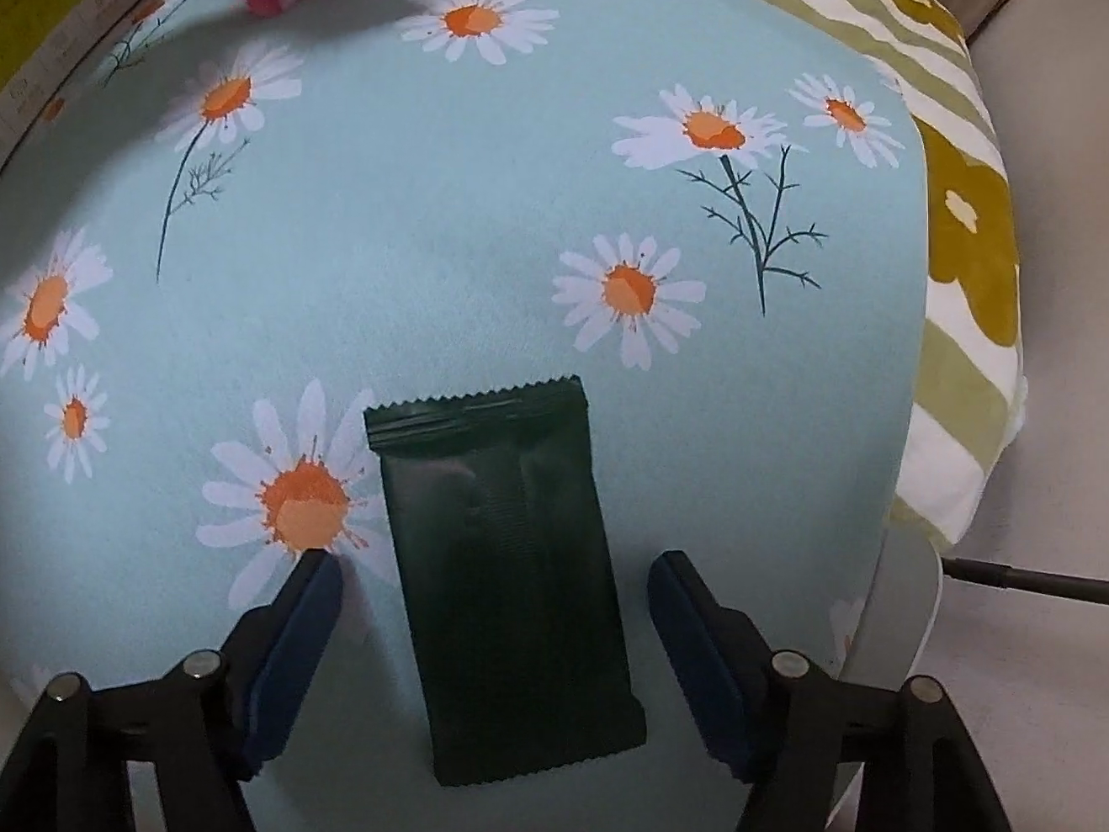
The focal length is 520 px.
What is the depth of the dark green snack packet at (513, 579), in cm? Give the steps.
Actual span ≈ 4.7 cm
Endpoints: (403, 600), (611, 562)
Span in the image = √((611 - 403)² + (600 - 562)²) = 211 px
Depth = focal length × actual span / span in the image = 520 × 4.7 / 211 = 11.6 cm
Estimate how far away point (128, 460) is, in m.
0.12
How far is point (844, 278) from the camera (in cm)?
12.3
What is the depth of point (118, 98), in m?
0.14
